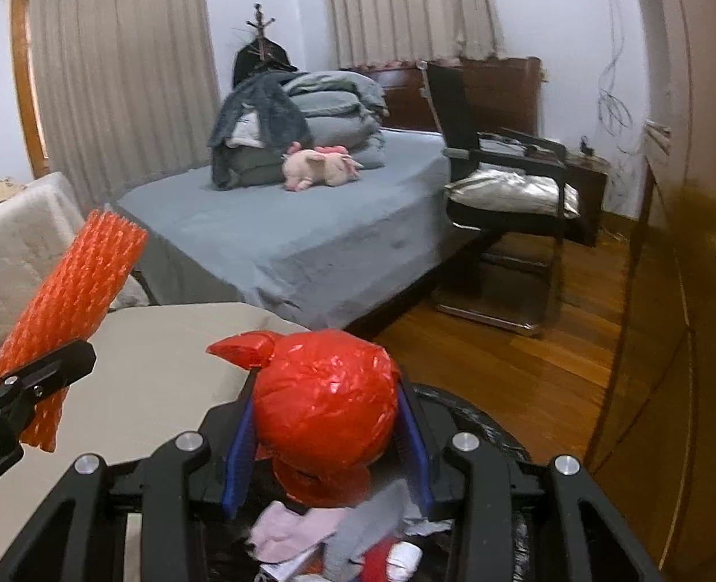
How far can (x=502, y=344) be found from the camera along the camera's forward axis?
1154 millimetres

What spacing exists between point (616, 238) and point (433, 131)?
4.876 feet

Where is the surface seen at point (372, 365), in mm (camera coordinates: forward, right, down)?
(109, 5, 23)

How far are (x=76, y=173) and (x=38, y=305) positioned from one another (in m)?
2.597

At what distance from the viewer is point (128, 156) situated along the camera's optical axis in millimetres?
2038

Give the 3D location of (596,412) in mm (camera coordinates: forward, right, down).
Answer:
(841, 737, 365)

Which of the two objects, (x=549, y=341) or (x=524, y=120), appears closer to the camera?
(x=549, y=341)

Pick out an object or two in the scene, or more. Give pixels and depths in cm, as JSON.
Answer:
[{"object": "knotted red plastic bag", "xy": [327, 403], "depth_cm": 9.5}]

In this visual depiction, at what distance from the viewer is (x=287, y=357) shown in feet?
0.364

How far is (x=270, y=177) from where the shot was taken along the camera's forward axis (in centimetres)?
149.9

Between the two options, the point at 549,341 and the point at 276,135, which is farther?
the point at 276,135

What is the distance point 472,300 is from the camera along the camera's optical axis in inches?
53.27

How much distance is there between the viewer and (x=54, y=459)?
28.9cm

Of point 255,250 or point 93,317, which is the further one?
point 255,250

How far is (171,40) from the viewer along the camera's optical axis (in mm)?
1887

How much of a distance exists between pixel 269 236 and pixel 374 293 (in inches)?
15.35

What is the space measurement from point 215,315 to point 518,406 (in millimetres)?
864

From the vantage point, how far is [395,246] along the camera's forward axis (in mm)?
1149
